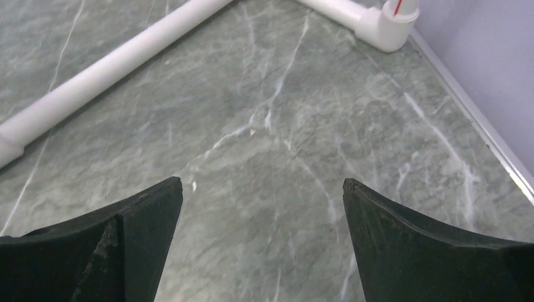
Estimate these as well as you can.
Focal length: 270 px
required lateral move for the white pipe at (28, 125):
left
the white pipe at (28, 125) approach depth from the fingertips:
9.4 cm
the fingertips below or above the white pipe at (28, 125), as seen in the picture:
below
